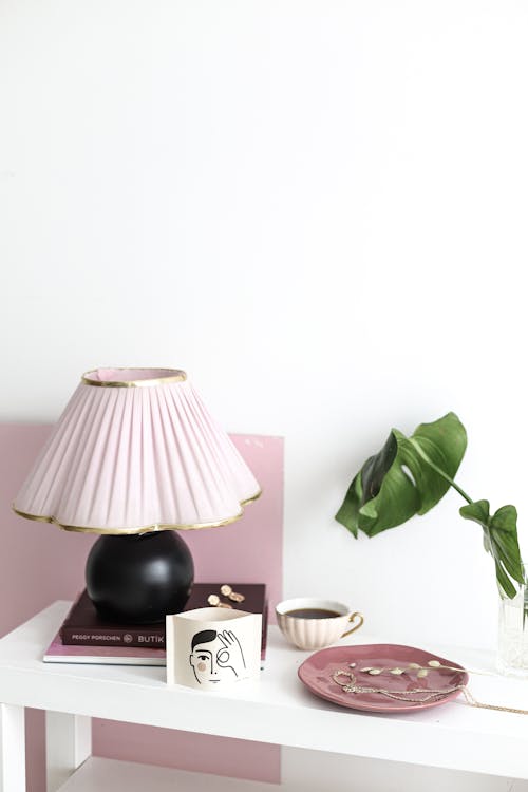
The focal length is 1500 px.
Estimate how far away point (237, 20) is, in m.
2.027
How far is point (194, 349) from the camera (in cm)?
210.3
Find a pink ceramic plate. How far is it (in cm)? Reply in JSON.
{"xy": [385, 679], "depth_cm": 182.5}
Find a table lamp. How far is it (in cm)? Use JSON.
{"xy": [137, 485], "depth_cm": 183.1}
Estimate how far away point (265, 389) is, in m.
2.074
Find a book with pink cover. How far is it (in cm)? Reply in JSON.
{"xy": [120, 638], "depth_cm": 188.5}
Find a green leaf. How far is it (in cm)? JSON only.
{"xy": [404, 477], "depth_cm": 194.3}
